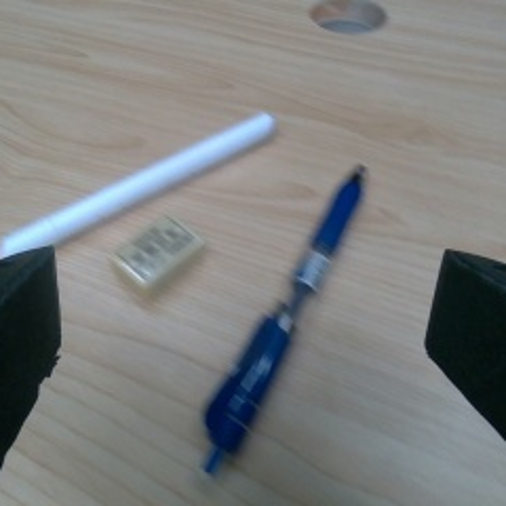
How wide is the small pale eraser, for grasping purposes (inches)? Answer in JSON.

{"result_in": 0.9}

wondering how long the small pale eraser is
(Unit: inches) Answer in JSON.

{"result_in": 1.3}

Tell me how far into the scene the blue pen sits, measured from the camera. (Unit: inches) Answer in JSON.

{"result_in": 5.9}

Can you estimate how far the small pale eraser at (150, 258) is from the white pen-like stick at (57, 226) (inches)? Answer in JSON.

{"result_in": 1.8}

